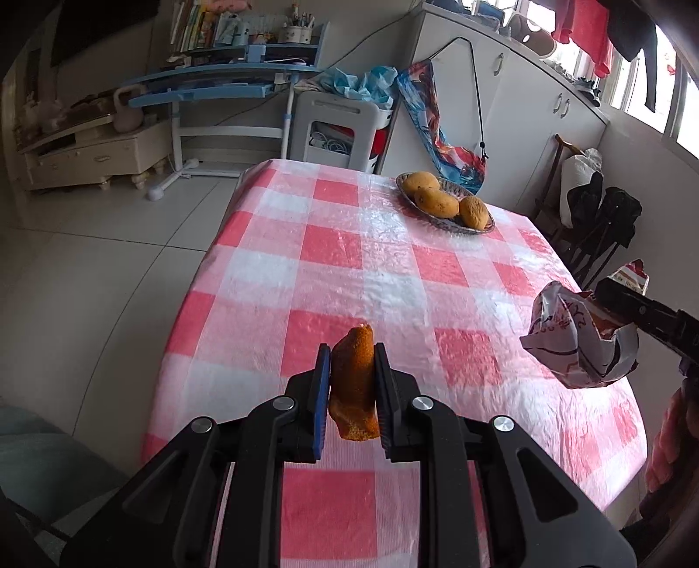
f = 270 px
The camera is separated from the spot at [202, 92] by 23.5 in.
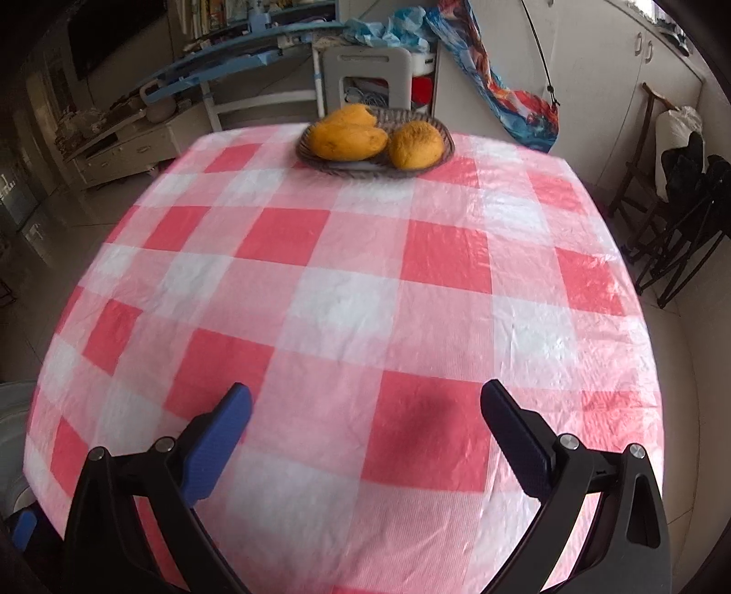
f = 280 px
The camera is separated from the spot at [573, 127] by 26.8 in.
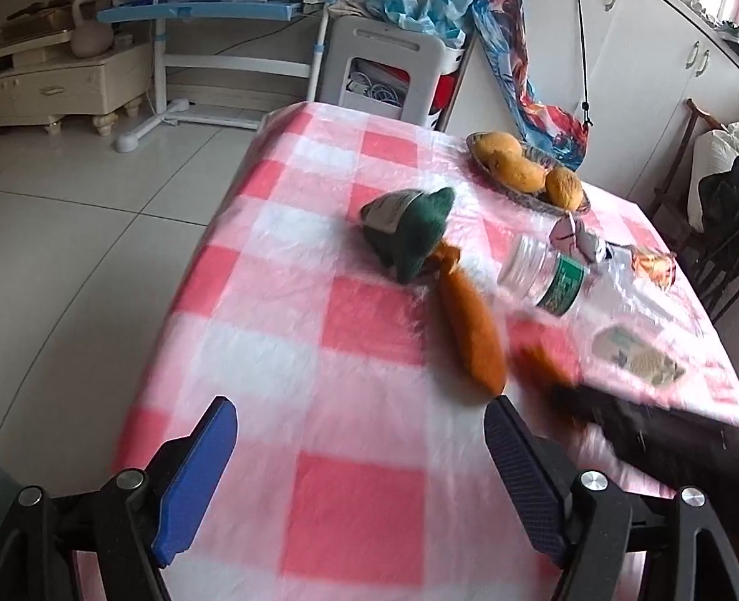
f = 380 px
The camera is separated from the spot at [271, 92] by 49.3 in.
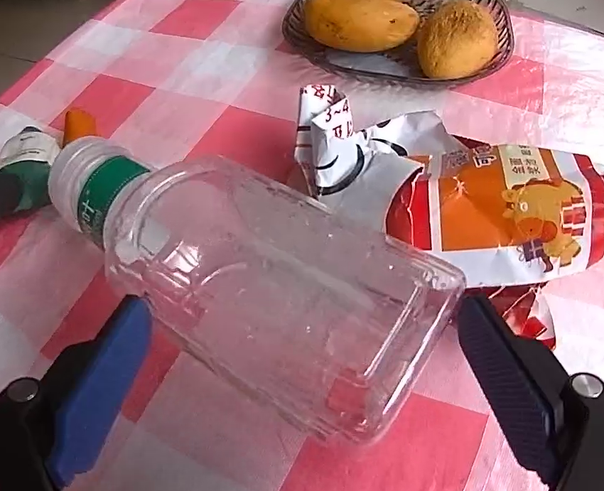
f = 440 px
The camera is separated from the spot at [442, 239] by 5.6 in.
